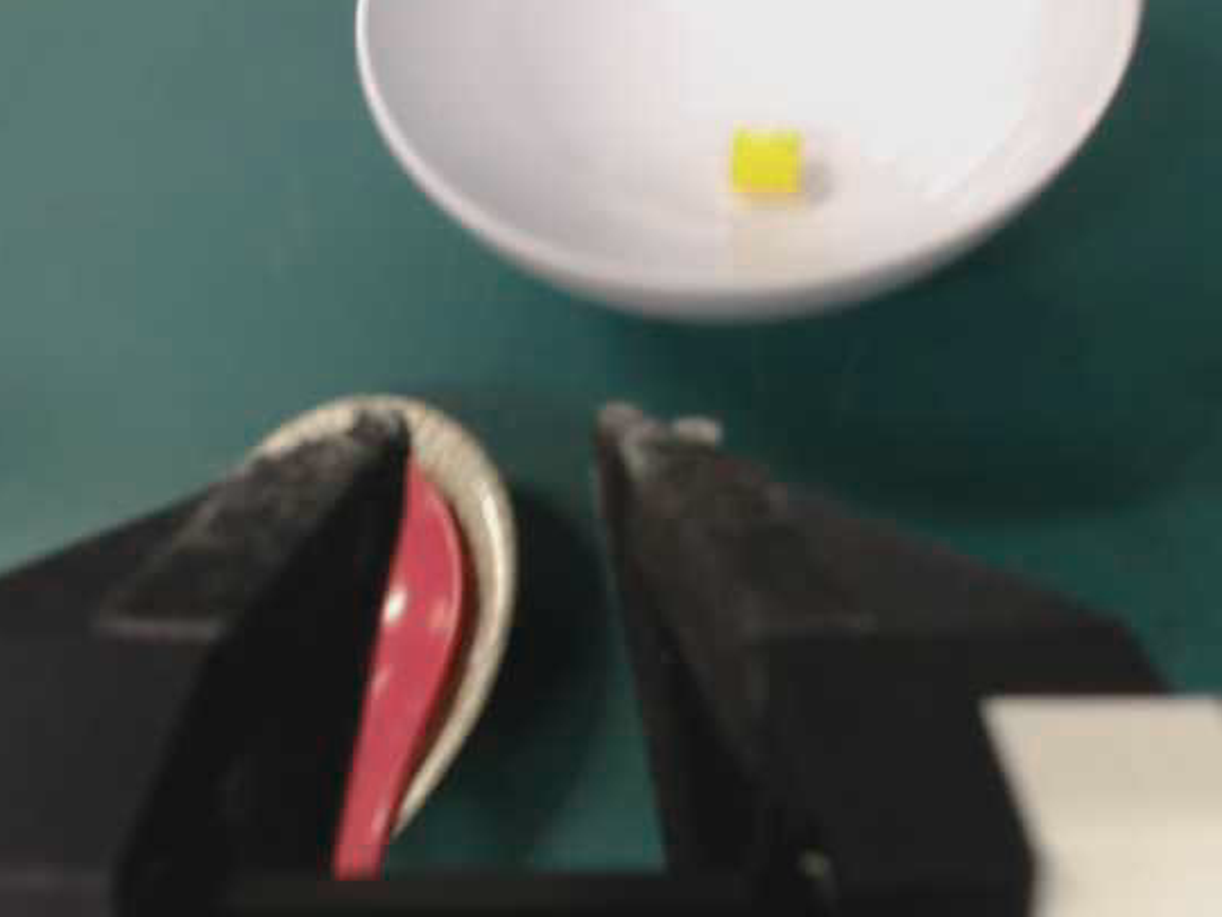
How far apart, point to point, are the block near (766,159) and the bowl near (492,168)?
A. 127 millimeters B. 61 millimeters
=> B
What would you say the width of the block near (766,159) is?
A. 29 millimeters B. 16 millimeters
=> B
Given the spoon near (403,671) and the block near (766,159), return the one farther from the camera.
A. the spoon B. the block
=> B
